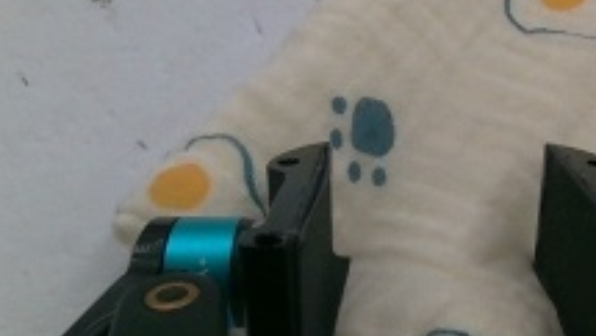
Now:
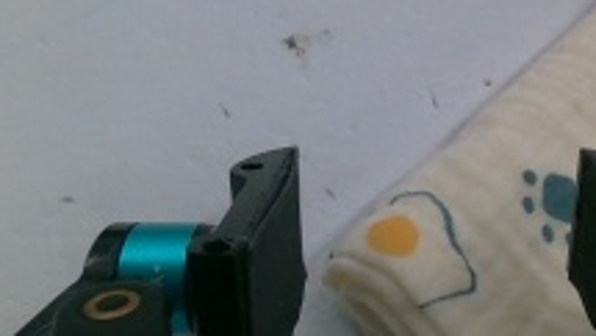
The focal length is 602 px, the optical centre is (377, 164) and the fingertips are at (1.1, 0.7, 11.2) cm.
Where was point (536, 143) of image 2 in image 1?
[349, 61]
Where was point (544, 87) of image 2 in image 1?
out of view
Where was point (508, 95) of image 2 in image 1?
[320, 7]
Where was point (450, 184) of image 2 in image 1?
[251, 121]
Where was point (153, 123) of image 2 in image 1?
out of view
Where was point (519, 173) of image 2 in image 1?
[328, 101]
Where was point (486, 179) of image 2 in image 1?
[291, 111]
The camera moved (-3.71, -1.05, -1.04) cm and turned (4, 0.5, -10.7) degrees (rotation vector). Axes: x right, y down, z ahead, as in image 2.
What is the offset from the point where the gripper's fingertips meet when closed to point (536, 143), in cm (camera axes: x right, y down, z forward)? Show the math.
In image 1: (349, 61)
Lens distortion: small
With the camera's turn undone = (349, 61) rotated by (-4, -0.5, 10.7) degrees = (360, 100)
Parallax in x = 360 − 536 = -176 px
Pixels from centre = 360 − 377 = -17 px
Depth = (focal length × move right − pixels from centre × move ahead) ÷ parallax = (602 × (-3.71) − (-17) × (-1.04)) ÷ (-176) = (-2233.42 − 17.68) ÷ (-176) = -2251.1 ÷ (-176) = 12.8 cm
Right of the camera = (x − centre x) × depth ÷ focal length = (536 − 377) × 12.8 ÷ 602 = 3.4 cm
Down from the camera = (y − centre y) × depth ÷ focal length = (143 − 164) × 12.8 ÷ 602 = -0.4 cm
From the fingertips = (right, down, depth) − fingertips = (3.4, -0.4, 12.8) − (1.1, 0.7, 11.2) = (2.3, -1.1, 1.6) cm
If I closed now, would that point be between the fingertips? no
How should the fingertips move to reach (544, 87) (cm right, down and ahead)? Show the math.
In image 1: out of view, so can't triangulate
Depth by eye ≈ 14.0 cm
Right of the camera = (x − centre x) × depth ÷ focal length = (544 − 377) × 14.0 ÷ 602 = 3.9 cm
Down from the camera = (y − centre y) × depth ÷ focal length = (87 − 164) × 14.0 ÷ 602 = -1.8 cm
From the fingertips = (right, down, depth) − fingertips = (3.9, -1.8, 14.0) − (1.1, 0.7, 11.2) = (2.8, -2.5, 2.8) cm
If I closed now, would that point be between the fingertips? no
